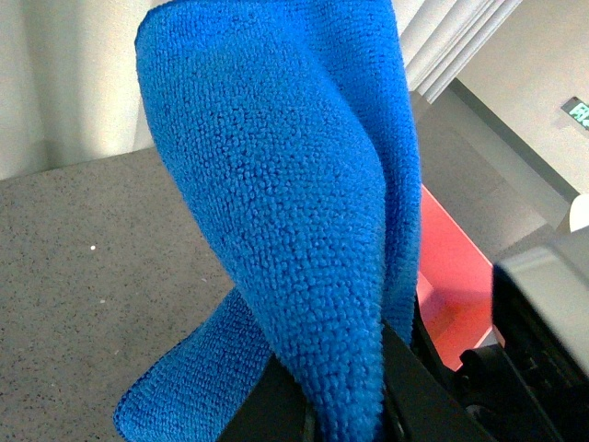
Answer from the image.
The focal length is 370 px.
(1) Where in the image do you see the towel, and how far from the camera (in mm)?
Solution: (276, 184), 83 mm
